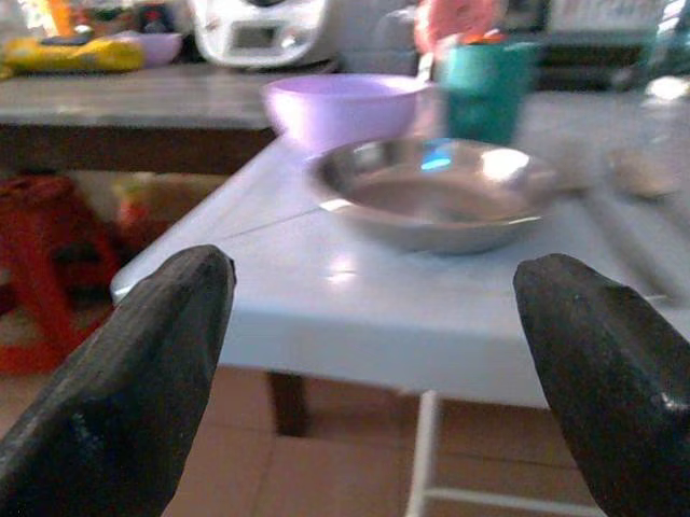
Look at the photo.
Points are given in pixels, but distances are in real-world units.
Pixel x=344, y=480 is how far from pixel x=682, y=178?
79.5 centimeters
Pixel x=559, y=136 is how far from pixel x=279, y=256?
38.6 centimeters
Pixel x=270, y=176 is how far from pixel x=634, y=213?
26.2 centimeters
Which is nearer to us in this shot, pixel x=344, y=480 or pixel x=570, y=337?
Pixel x=570, y=337
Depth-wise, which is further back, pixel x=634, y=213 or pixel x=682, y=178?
Pixel x=682, y=178
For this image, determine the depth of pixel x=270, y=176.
34.5 centimeters
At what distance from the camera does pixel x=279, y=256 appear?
24.1 centimeters
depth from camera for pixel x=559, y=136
48.1 centimeters
